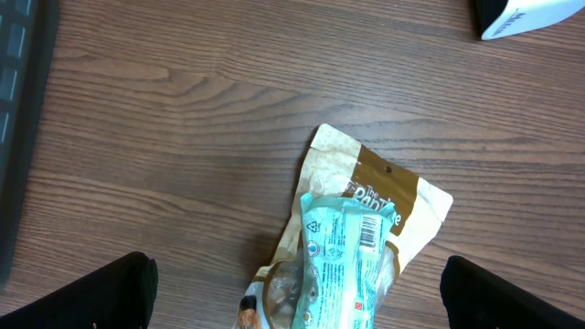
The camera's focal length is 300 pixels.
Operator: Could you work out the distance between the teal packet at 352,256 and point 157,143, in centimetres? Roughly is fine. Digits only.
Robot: 22
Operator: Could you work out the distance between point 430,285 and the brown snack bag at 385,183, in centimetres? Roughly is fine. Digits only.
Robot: 12
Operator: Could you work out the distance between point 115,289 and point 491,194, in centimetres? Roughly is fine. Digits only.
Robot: 33
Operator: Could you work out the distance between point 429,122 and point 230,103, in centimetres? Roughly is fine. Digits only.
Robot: 20
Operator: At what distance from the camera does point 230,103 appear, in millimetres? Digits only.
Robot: 297
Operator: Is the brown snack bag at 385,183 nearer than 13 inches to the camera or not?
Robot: Yes
